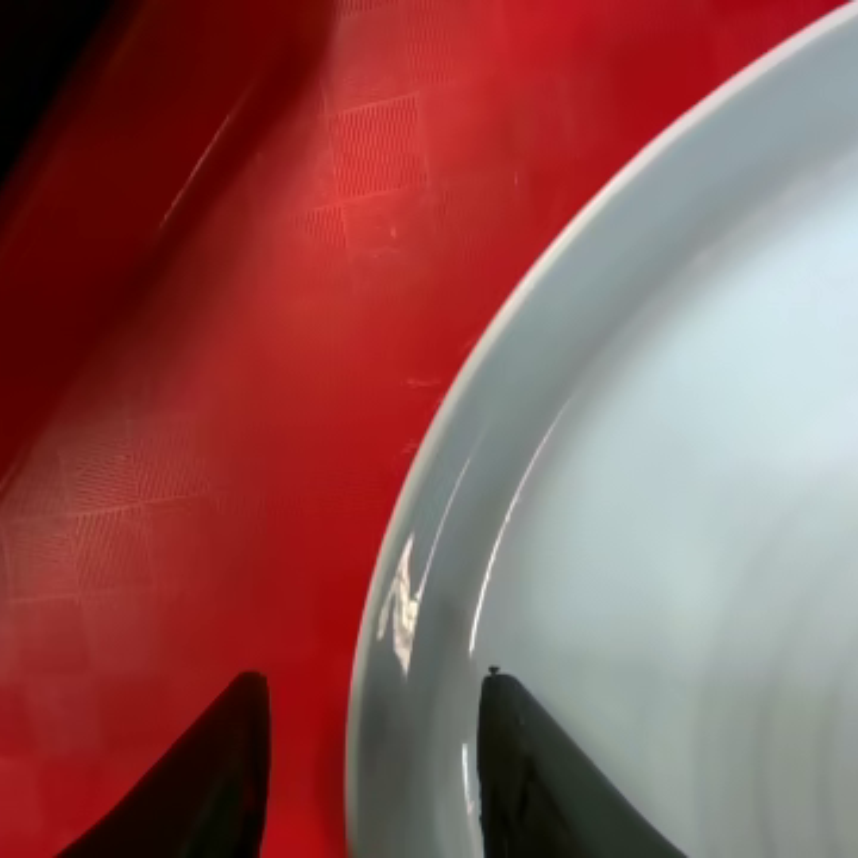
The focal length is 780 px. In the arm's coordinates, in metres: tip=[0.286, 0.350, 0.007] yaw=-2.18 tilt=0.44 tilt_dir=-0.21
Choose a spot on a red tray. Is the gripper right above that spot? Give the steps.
Red tray: at (129, 461)
Where the gripper would land: (371, 711)
Gap right in the image ≈ -0.039 m
Gap up in the image ≈ 0.029 m
Image right, in the arm's axes = (cos(yaw), sin(yaw)) = (cos(-2.18), sin(-2.18)) = (-0.572, -0.820)
Image up, in the arm's axes = (-sin(yaw), cos(yaw)) = (0.820, -0.572)
Move = gap right * image right + gap up * image up = -0.039 * (-0.572, -0.820) + 0.029 * (0.820, -0.572) = (0.046, 0.015) m
New position = tip + move = (0.286, 0.350) + (0.046, 0.015) = (0.332, 0.365) m
Length of the move = sqrt(0.046^2 + 0.015^2) = 0.048 m
Lined up (within 0.02 m)? 0.048 >= 0.02, so no
